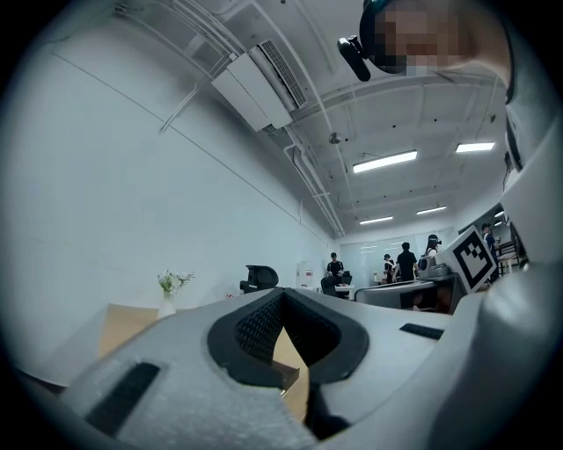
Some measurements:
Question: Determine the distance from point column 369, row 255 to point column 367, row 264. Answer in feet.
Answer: 1.1 ft

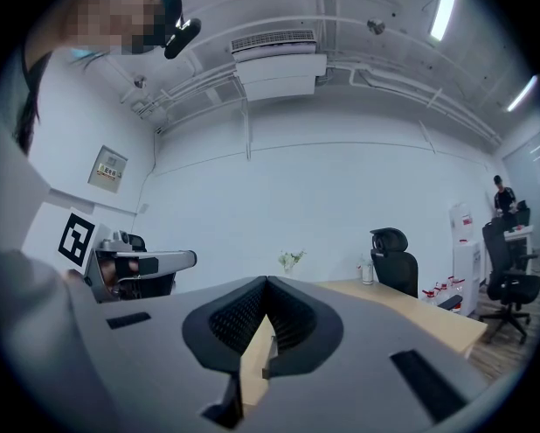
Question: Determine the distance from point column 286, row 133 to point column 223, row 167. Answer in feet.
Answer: 2.7 ft

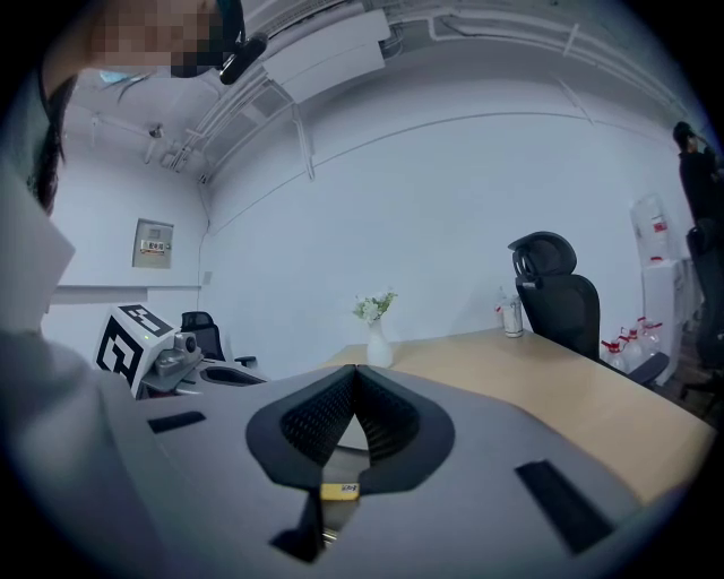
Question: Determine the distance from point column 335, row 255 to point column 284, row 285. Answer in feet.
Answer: 1.6 ft

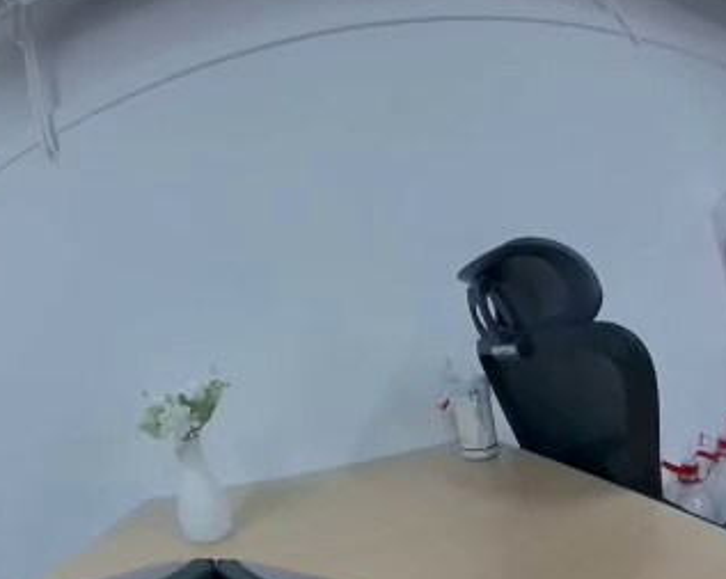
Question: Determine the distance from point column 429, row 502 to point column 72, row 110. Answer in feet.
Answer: 5.4 ft

